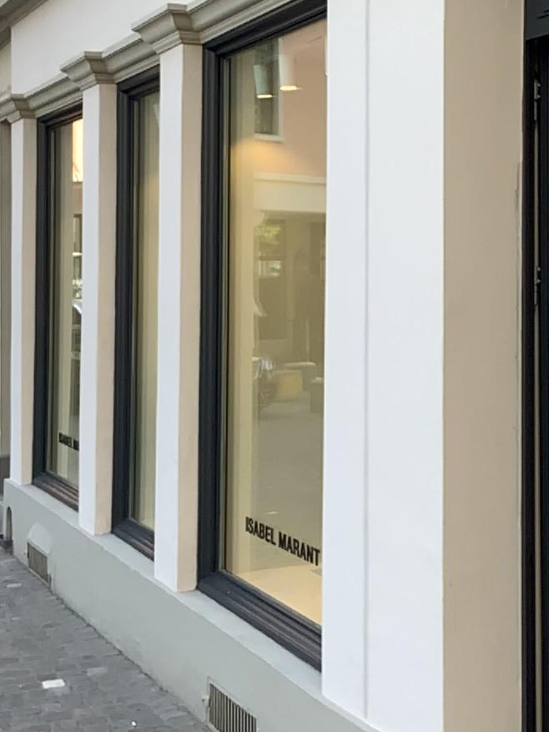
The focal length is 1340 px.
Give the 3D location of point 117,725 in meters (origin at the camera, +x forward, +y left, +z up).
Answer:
(4.99, 0.55, -1.27)

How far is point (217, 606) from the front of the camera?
5.00 metres

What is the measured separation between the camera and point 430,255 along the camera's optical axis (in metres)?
3.51

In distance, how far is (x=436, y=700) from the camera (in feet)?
11.7

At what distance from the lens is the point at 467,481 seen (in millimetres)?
3505

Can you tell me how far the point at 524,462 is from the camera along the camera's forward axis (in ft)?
11.9

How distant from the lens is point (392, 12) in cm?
357

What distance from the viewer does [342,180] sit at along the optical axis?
3.72 m

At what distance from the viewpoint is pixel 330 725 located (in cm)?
402

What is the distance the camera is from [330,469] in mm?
3800
